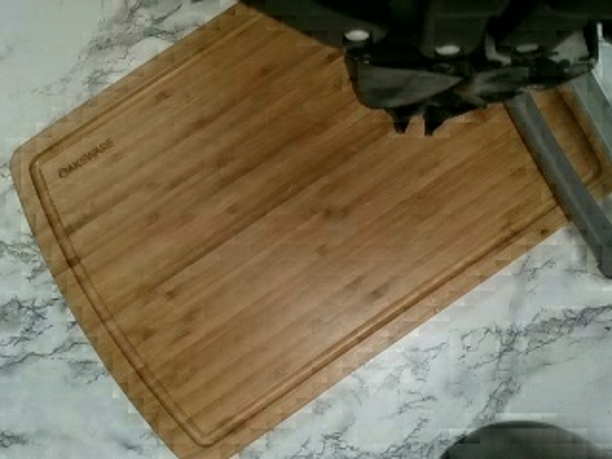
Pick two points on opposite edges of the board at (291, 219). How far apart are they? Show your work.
Physical span ≈ 28.9 cm
Edge pixels: (172, 46), (381, 348)
Apparent span = √((381 − 172)² + (348 − 46)²) = 367 px
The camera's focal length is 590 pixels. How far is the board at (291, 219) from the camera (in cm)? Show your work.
Depth = focal length × physical span / apparent span = 590 × 28.9 / 367 = 46.5 cm
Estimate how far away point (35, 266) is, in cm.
46.4
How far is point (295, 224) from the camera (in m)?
0.46
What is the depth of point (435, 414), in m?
0.45
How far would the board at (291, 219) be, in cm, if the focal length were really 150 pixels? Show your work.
Depth = focal length × physical span / apparent span = 150 × 28.9 / 367 = 11.8 cm
